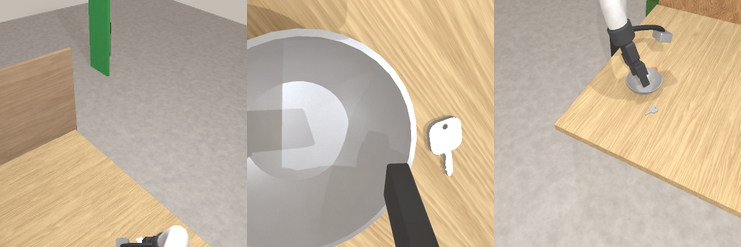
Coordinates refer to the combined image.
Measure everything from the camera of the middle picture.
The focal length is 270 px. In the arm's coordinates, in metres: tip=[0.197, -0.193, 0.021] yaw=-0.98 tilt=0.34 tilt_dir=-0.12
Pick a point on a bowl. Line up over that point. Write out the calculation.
Bowl: at (296, 136)
Going straight down, the gripper lands at: (301, 150)
Offset right in the image ≈ -0.003 m
Offset up in the image ≈ 0.010 m
Image right, in the arm's axes = (cos(yaw), sin(yaw)) = (cos(-0.98), sin(-0.98)) = (0.557, -0.830)
Image up, in the arm's axes = (-sin(yaw), cos(yaw)) = (0.830, 0.557)
Move = offset right × image right + offset up × image up = -0.003 × (0.557, -0.830) + 0.010 × (0.830, 0.557) = (0.007, 0.008) m
New position = tip + move = (0.197, -0.193) + (0.007, 0.008) = (0.204, -0.185) m
Distance to move = √(0.007² + 0.008²) = 0.011 m
Lined up before the move (within 0.02 m)? 0.011 < 0.02, so yes
